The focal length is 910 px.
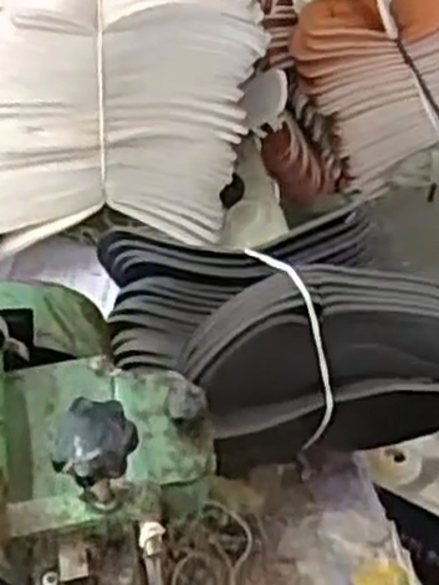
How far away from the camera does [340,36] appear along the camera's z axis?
0.927 meters

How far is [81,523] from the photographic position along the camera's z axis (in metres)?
0.446

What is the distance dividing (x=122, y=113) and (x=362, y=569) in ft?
1.422

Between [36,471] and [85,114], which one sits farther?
[85,114]

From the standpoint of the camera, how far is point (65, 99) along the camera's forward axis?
2.641ft

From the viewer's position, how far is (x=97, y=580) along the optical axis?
1.527 ft

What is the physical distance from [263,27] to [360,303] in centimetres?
37.0

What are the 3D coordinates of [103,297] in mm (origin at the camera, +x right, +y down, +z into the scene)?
(-112, 4, 887)

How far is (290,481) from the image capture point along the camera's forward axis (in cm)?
74.8

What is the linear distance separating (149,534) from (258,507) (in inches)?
11.04

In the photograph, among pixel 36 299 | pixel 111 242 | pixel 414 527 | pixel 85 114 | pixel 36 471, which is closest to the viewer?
pixel 36 471

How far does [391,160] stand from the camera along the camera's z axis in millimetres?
1026

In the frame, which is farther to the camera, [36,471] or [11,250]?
[11,250]

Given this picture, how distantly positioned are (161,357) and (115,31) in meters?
0.304

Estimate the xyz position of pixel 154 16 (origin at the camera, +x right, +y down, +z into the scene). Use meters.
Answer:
(-0.058, -0.247, 0.796)

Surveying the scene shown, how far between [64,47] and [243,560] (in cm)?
44.9

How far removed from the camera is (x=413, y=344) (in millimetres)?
690

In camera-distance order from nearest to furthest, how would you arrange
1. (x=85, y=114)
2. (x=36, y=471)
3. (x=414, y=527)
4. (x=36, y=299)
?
(x=36, y=471) → (x=36, y=299) → (x=85, y=114) → (x=414, y=527)

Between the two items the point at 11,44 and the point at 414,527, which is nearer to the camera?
the point at 11,44

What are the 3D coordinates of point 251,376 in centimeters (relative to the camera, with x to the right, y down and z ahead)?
(2.3, 6.0, 67.3)

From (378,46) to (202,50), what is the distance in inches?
7.94

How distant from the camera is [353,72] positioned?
0.954 meters

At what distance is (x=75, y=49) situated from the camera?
2.589 ft
